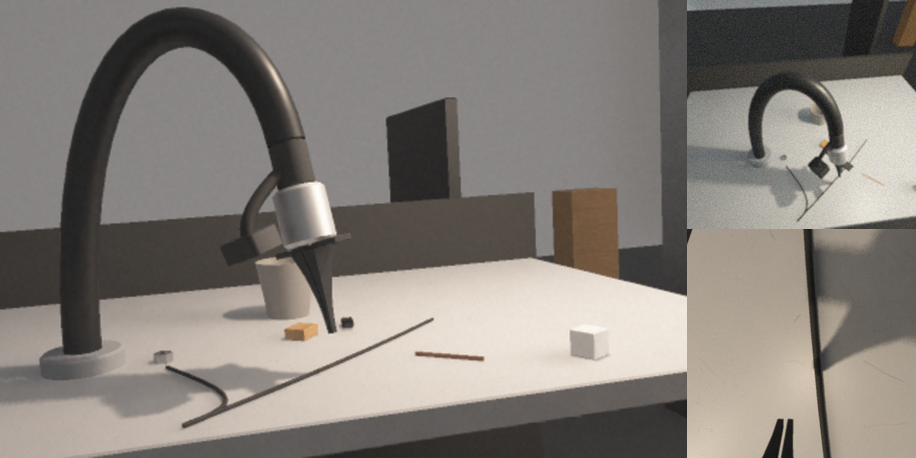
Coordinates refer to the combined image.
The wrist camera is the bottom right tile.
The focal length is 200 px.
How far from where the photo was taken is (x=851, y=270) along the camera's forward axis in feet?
0.373

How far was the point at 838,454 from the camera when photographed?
145 mm

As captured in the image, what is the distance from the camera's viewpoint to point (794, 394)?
14.3cm

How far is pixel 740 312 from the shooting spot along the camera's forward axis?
0.139 m

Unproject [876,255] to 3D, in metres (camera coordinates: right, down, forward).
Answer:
(0.042, -0.049, 0.108)

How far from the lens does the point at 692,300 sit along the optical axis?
5.81 inches

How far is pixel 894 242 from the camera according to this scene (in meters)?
0.105

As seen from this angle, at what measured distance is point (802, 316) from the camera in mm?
128

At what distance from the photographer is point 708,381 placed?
16.2cm

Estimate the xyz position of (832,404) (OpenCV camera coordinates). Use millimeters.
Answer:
(21, 43, 137)

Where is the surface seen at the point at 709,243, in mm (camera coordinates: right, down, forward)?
(-63, -68, 134)

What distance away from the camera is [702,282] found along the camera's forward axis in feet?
0.466
